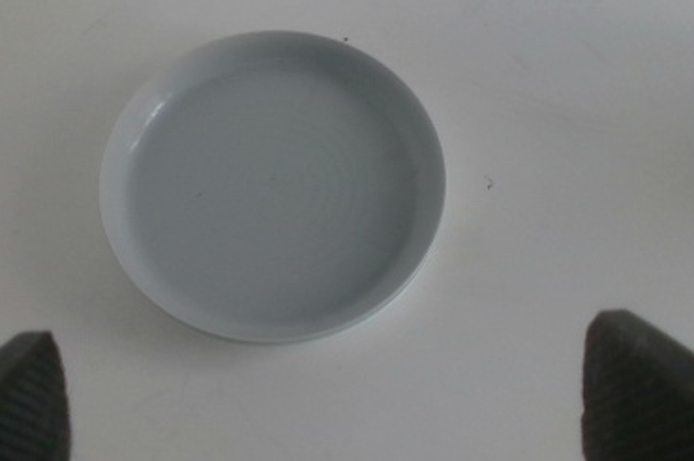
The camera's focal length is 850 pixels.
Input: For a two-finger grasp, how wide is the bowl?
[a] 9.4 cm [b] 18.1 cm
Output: [b]
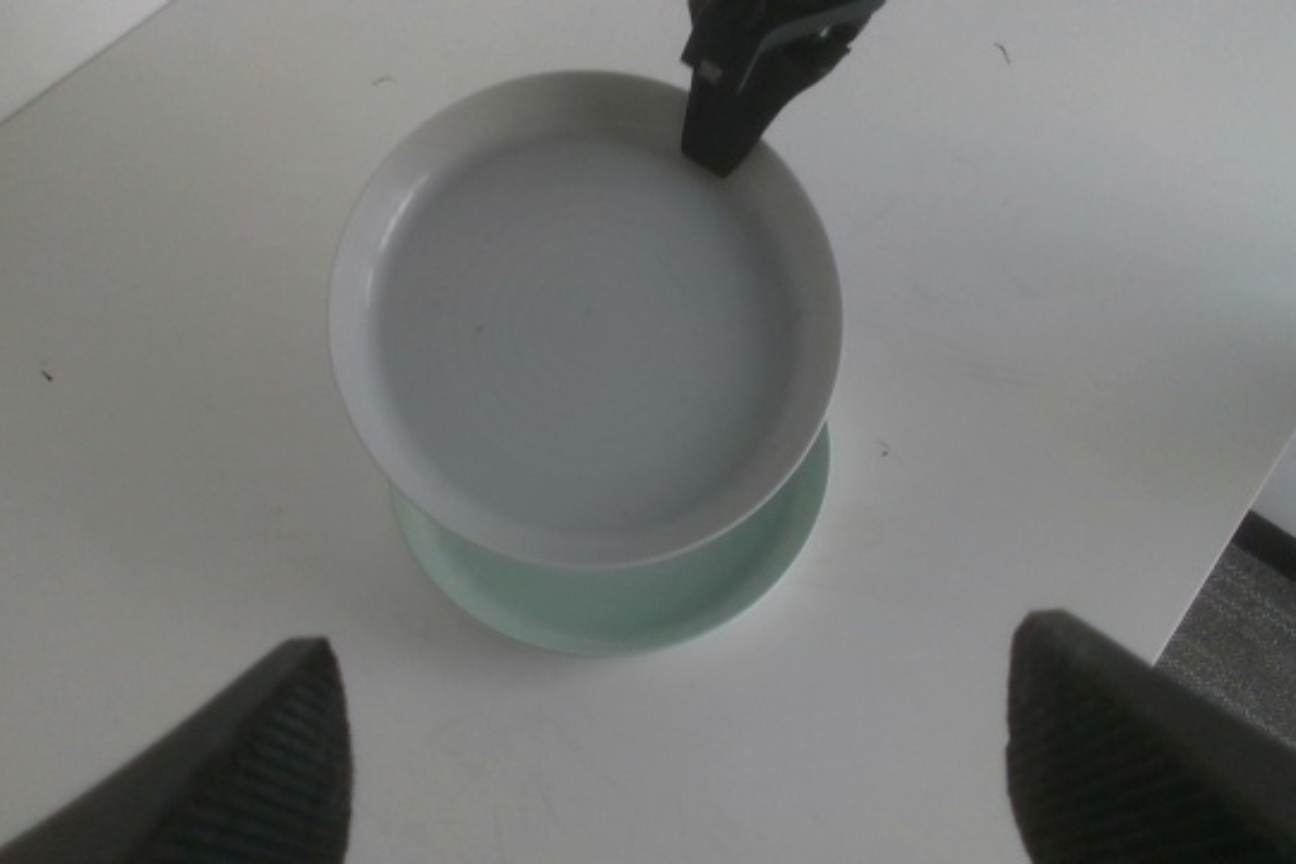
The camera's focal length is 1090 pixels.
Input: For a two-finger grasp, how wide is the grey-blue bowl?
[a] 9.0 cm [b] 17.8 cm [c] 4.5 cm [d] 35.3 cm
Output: [b]
